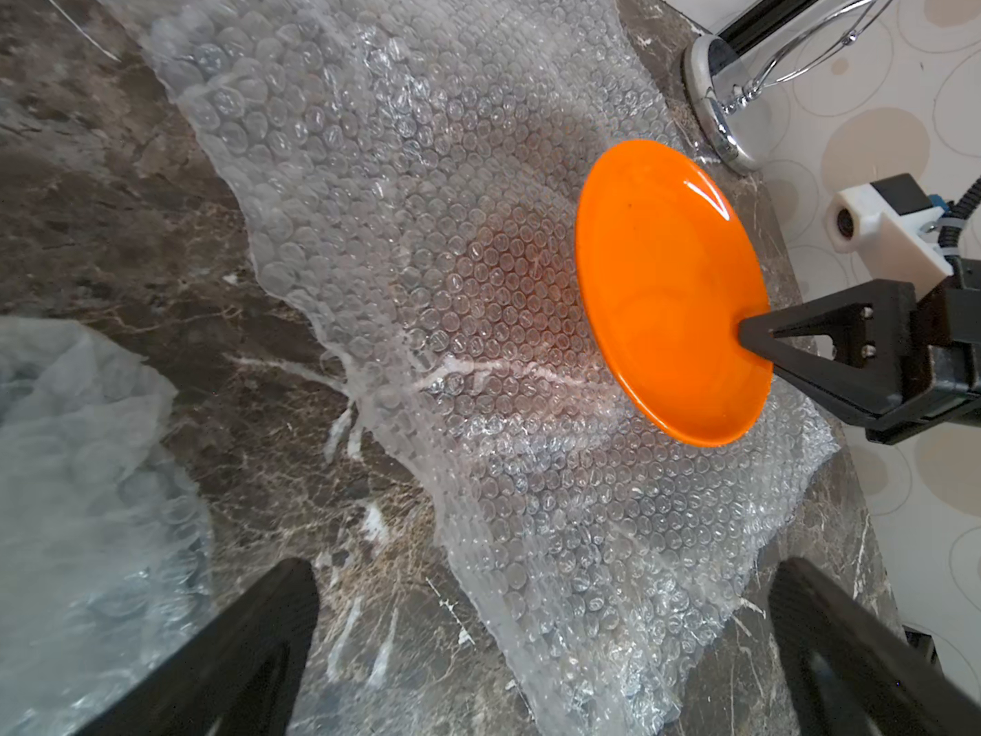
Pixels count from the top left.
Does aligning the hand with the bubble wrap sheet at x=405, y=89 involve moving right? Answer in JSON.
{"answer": false}
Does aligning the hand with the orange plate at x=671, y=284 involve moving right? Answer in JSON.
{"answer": true}
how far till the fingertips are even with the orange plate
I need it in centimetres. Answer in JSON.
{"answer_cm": 17.3}
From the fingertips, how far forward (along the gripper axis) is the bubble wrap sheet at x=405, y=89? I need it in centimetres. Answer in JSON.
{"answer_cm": 20.1}
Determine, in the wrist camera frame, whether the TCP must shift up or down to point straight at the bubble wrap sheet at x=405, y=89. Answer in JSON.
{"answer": "up"}
